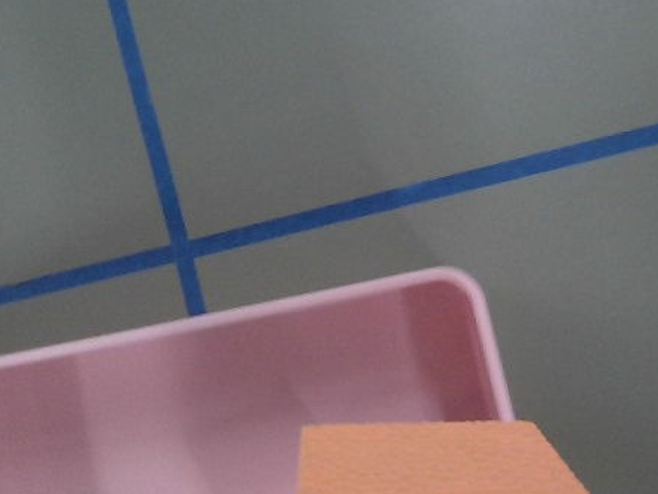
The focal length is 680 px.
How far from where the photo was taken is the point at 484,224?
34.1cm

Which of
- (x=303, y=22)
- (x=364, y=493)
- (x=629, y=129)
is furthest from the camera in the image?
(x=303, y=22)

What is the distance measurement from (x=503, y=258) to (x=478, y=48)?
0.107m

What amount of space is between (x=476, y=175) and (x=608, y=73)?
0.081 meters

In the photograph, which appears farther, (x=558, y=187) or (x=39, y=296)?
(x=39, y=296)

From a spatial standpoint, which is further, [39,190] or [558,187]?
[39,190]

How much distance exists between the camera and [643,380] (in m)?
0.328

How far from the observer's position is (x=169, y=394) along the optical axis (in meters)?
0.375

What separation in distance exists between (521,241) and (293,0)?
17.3 cm

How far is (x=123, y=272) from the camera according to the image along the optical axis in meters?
0.383

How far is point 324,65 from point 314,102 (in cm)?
2.0

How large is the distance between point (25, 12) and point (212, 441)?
0.846ft

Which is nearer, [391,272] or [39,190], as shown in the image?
[391,272]

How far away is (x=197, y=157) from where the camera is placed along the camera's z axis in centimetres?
37.2

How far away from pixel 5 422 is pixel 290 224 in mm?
195

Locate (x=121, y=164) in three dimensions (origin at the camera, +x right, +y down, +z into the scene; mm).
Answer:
(-112, -45, 382)

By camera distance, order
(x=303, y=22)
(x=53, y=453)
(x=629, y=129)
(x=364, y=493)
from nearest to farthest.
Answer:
(x=364, y=493), (x=629, y=129), (x=303, y=22), (x=53, y=453)

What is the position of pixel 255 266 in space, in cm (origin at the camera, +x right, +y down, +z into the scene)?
(-3.9, 1.0, 36.7)

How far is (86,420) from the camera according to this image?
385mm

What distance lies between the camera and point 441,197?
13.61 inches

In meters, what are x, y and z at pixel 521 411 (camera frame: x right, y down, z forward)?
(0.097, 0.084, 0.342)

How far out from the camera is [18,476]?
1.294 feet

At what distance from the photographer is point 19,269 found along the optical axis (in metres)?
0.396
